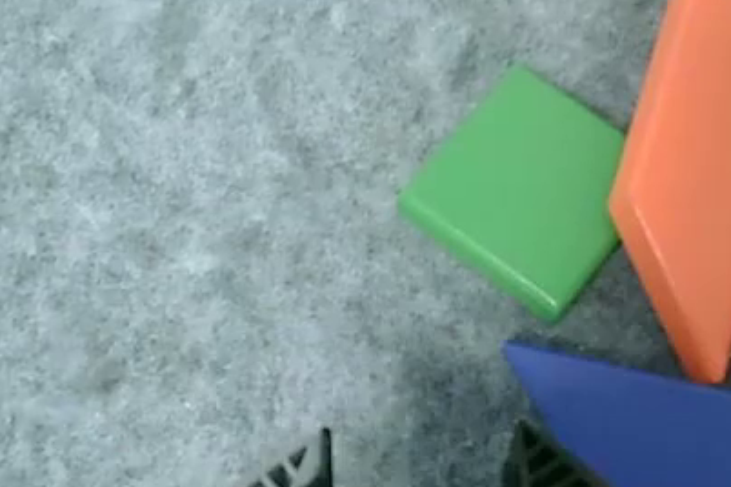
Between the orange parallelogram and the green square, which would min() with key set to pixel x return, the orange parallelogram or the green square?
The green square
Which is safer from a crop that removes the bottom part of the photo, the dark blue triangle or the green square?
The green square
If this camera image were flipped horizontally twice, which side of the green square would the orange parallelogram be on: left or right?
Right
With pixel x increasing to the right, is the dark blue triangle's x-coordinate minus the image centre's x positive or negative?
Positive
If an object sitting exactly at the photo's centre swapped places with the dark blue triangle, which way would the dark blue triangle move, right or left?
Left
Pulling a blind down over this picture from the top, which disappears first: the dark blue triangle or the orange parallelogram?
The orange parallelogram
